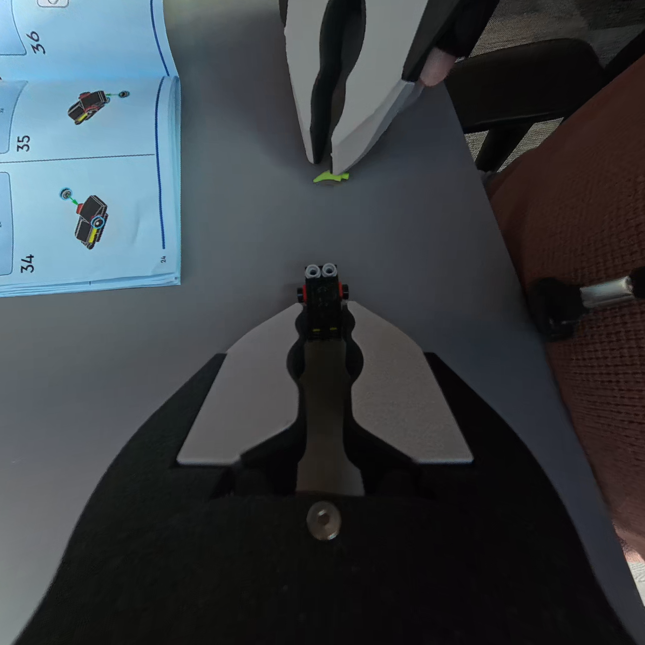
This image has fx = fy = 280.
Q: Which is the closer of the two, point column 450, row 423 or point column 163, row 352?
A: point column 450, row 423
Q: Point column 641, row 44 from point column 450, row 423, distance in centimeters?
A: 50.8 cm
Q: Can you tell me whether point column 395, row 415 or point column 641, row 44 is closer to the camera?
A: point column 395, row 415
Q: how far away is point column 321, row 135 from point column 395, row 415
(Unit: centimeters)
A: 15.1 cm
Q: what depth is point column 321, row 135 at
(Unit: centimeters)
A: 15.4 cm
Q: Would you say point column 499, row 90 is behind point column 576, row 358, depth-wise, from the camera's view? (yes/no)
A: yes
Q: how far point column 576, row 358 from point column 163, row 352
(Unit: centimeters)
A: 21.0 cm
